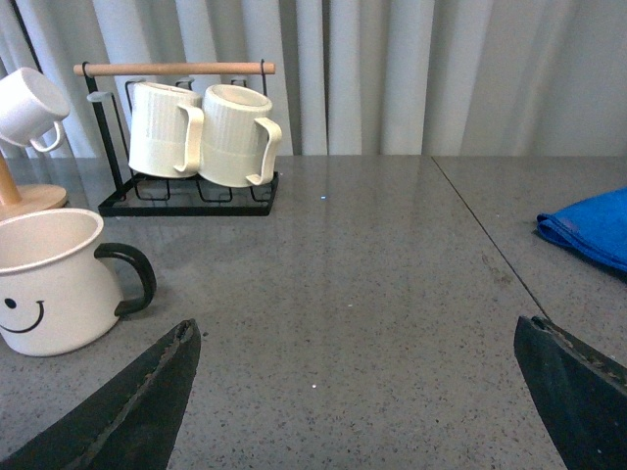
From the jaws, how far left or right is the blue cloth at (591,225)? Reply in plain English.

My estimate is 29.6 cm to the right.

Left or right: where is the cup at (62,301) relative to the jaws? Reply in plain English.

Left, I think.

Compute the distance along the gripper's forward axis from the finger tips to the blue cloth at (591,225). Reply in plain English.

I'd say 30.1 cm.

please estimate depth for the cup at (62,301)
Reply in plain English.

I'd say 27.7 cm.

